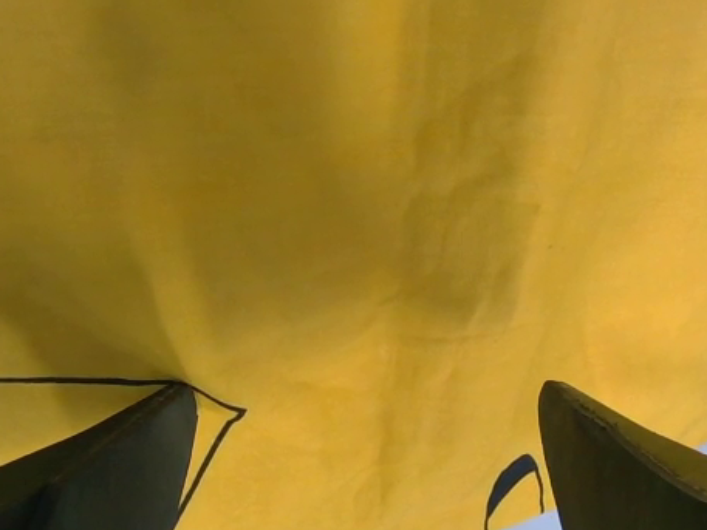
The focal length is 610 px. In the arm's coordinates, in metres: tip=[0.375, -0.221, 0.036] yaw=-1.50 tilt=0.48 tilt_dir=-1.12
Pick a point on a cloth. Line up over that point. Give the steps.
Cloth: pixel (364, 193)
Going straight down, the gripper lands at: (337, 355)
Gap right in the image ≈ 0.007 m
Gap up in the image ≈ 0.047 m
Image right, in the arm's axes = (cos(yaw), sin(yaw)) = (cos(-1.50), sin(-1.50)) = (0.071, -0.997)
Image up, in the arm's axes = (-sin(yaw), cos(yaw)) = (0.997, 0.071)
Move = gap right × image right + gap up × image up = 0.007 × (0.071, -0.997) + 0.047 × (0.997, 0.071) = (0.047, -0.004) m
Target = tip + move = (0.375, -0.221) + (0.047, -0.004) = (0.422, -0.225) m
Distance to move = √(0.047² + (-0.004)²) = 0.047 m
Already lined up (within 0.02 m)? 0.047 ≥ 0.02, so no
